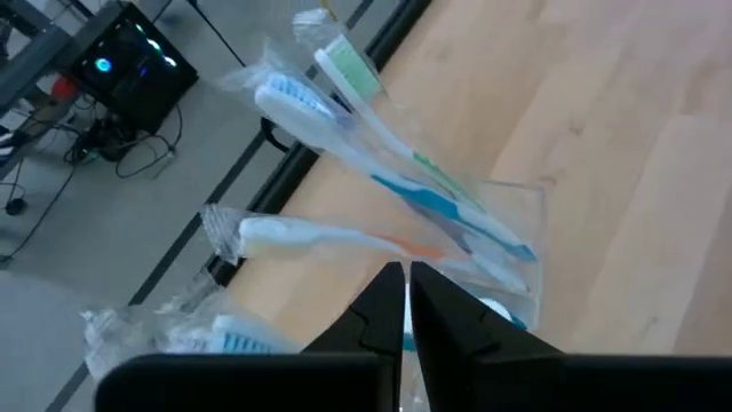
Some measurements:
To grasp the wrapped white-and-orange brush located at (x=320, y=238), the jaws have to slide left.
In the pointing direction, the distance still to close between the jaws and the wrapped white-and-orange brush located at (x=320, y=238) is 4.6 cm.
